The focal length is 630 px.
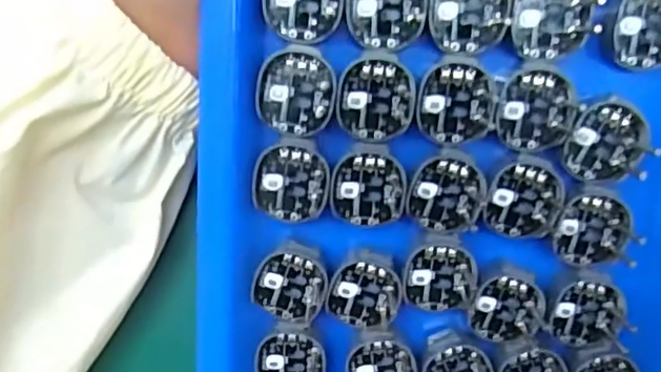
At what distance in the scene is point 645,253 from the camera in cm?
22.2

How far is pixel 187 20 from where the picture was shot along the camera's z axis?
18.9 cm

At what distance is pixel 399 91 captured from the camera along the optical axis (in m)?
0.207

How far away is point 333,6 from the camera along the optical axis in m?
0.202

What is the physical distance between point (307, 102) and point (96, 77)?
0.065 metres

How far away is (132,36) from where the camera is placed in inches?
7.31

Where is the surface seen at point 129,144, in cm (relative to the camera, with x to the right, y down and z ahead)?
(-6.4, -1.3, 20.2)

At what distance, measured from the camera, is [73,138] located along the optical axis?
0.629 feet

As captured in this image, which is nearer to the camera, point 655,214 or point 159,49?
point 159,49

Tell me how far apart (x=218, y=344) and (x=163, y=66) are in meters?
0.092

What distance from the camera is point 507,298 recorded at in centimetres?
22.1

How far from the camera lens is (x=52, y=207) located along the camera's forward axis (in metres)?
0.200

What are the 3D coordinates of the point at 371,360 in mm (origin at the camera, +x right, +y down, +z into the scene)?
(15, 64, 227)

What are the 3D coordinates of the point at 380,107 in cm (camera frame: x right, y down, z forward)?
(1.7, -2.6, 20.9)

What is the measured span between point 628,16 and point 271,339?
162 millimetres

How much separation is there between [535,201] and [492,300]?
1.51 inches

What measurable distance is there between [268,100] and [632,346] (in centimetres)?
15.6

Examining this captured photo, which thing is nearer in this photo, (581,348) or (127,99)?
(127,99)

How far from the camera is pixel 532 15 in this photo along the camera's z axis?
20.1 cm

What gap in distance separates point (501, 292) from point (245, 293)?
0.090m

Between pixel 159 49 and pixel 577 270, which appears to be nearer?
pixel 159 49
